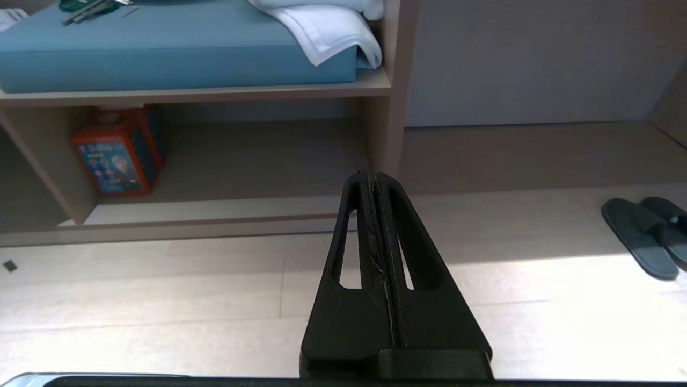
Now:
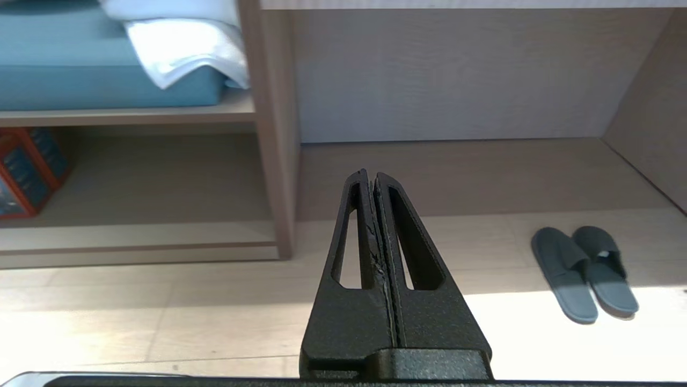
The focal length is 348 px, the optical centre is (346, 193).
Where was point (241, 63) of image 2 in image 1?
[377, 45]
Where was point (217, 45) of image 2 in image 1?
[360, 28]
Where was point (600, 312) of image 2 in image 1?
[679, 269]
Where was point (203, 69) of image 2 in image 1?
[353, 48]
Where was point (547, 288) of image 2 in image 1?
[624, 249]
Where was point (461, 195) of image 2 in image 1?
[528, 173]
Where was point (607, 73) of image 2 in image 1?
[659, 58]
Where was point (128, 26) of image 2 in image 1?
[275, 12]
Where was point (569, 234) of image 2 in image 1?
[637, 203]
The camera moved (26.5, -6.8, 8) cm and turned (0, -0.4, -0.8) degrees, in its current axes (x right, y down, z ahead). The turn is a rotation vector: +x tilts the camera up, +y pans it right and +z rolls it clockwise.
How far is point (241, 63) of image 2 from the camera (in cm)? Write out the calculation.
In image 1: (377, 45)
Lens distortion: small
Corrected for the turn = (377, 45) rotated by (0, 0.4, 0.8) degrees = (382, 45)
Parallax in x = 382 − 241 = 141 px
Pixels from centre = 382 − 346 = 36 px
Depth = (focal length × move right − pixels from centre × move ahead) ÷ parallax = (348 × 26.5 − 36 × 8) ÷ 141 = (9222 − 288) ÷ 141 = 8934 ÷ 141 = 63.4 cm
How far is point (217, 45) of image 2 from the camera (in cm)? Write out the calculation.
In image 1: (360, 28)
Lens distortion: small
Corrected for the turn = (360, 28) rotated by (0, 0.4, 0.8) degrees = (365, 28)
Parallax in x = 365 − 217 = 148 px
Pixels from centre = 365 − 346 = 19 px
Depth = (focal length × move right − pixels from centre × move ahead) ÷ parallax = (348 × 26.5 − 19 × 8) ÷ 148 = (9222 − 152) ÷ 148 = 9070 ÷ 148 = 61.3 cm
